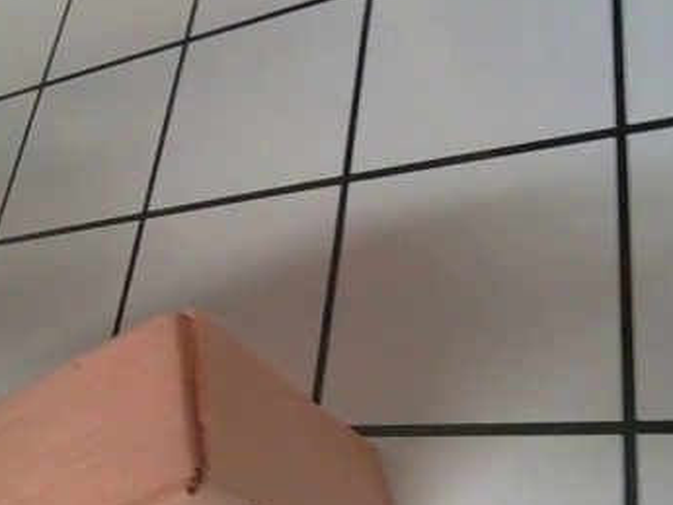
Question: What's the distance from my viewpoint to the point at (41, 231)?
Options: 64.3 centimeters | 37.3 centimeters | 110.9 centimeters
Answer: 37.3 centimeters

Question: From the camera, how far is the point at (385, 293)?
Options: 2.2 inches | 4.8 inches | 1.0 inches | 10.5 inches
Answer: 10.5 inches

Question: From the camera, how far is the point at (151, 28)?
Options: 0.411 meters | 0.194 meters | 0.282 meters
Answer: 0.411 meters

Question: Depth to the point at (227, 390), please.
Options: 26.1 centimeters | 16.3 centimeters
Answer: 16.3 centimeters

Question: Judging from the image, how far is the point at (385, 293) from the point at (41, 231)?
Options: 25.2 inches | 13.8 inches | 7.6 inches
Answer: 7.6 inches

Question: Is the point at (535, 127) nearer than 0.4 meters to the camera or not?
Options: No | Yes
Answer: Yes

